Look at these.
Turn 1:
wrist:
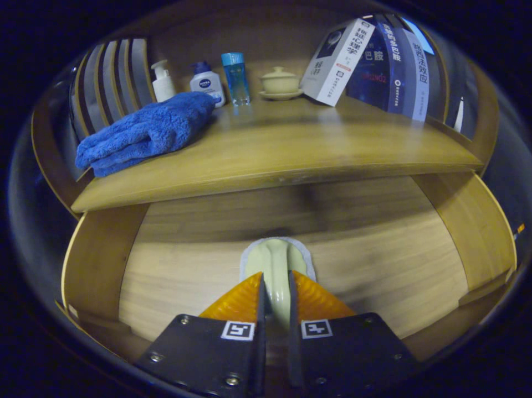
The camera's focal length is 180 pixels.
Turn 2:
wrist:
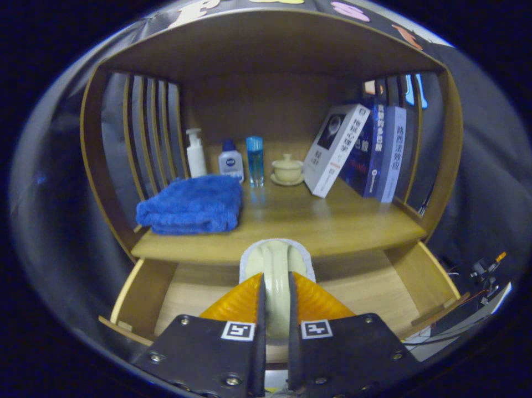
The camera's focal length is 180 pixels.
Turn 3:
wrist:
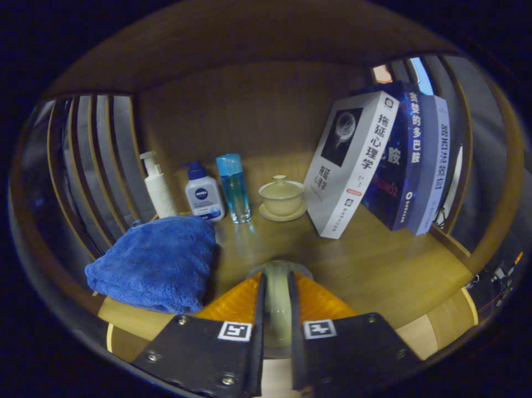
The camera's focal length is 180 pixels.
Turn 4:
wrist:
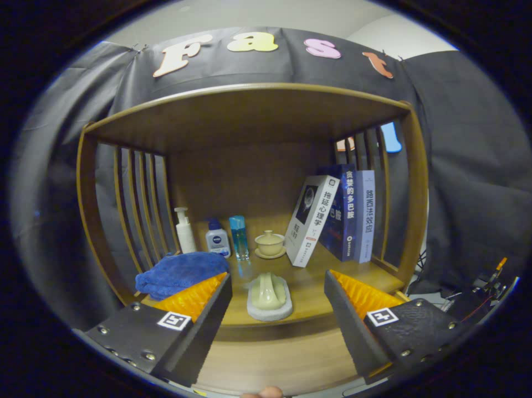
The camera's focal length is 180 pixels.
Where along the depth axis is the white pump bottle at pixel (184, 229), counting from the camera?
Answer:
459mm
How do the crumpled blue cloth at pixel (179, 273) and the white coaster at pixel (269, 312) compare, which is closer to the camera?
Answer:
the white coaster
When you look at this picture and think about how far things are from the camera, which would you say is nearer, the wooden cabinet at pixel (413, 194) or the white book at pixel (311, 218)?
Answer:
the wooden cabinet
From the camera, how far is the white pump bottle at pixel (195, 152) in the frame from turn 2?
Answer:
423mm
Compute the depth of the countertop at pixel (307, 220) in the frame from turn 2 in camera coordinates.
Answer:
310mm
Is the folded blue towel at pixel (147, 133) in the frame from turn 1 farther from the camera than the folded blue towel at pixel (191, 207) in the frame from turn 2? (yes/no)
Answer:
no
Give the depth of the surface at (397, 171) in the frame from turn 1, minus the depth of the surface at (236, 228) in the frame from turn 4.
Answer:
-346mm
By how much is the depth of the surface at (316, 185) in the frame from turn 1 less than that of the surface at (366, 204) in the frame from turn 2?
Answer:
79mm
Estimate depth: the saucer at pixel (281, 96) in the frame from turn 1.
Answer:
272mm
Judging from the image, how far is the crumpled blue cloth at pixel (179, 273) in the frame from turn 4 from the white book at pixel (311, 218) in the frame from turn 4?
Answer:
308mm
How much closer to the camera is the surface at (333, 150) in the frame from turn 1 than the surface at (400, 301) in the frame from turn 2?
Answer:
89mm
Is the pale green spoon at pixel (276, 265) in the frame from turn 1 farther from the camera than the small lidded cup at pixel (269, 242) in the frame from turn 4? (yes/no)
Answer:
no
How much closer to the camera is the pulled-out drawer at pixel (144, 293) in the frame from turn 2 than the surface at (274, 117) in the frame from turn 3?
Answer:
113mm
